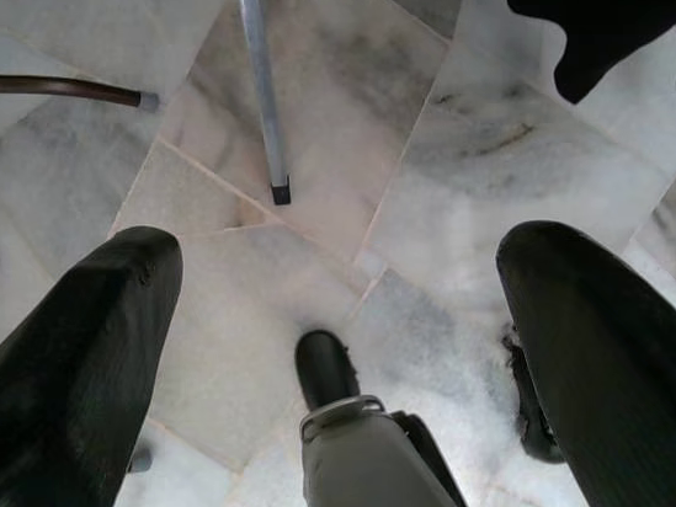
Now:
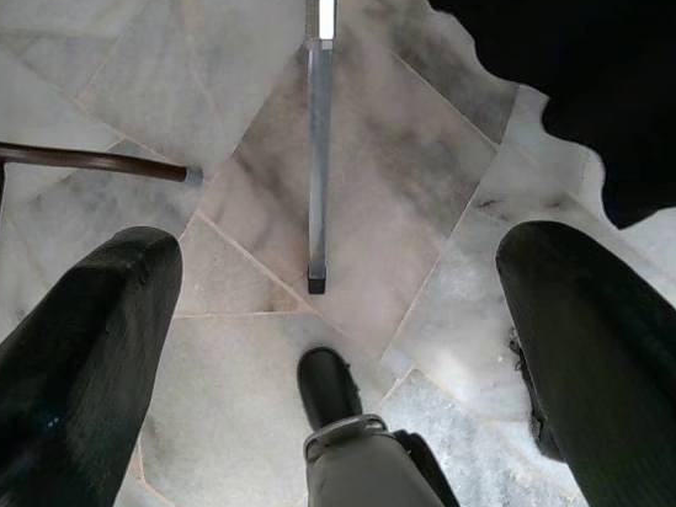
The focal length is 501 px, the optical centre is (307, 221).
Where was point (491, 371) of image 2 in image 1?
[465, 265]
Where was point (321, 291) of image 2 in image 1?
[287, 200]
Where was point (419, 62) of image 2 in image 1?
out of view
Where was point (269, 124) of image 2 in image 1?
[219, 44]
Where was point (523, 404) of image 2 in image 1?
[500, 292]
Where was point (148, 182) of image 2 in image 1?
[105, 114]
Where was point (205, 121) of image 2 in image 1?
[156, 48]
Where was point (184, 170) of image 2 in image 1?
[138, 94]
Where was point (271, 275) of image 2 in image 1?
[236, 191]
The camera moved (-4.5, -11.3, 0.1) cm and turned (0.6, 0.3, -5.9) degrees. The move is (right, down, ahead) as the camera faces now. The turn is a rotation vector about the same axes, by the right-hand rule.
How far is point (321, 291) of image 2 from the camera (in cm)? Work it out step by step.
Match in image 1: (287, 200)
Lens distortion: small
Corrected for the turn = (287, 200) rotated by (-0.6, -0.3, 5.9) degrees = (286, 203)
Parallax in y = 203 - 291 = -88 px
Pixels from centre = 203 - 221 = -18 px
Depth = (focal length * move down - pixels from centre * move ahead) / parallax = (501 * (-11.3) - (-18) * 0.1) / (-88) = (-5661.3 - (-1.8)) / (-88) = -5659.5 / (-88) = 64.3 cm
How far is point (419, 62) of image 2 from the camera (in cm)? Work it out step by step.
Match in image 1: out of view, so can't triangulate
Depth by eye ≈ 68.1 cm
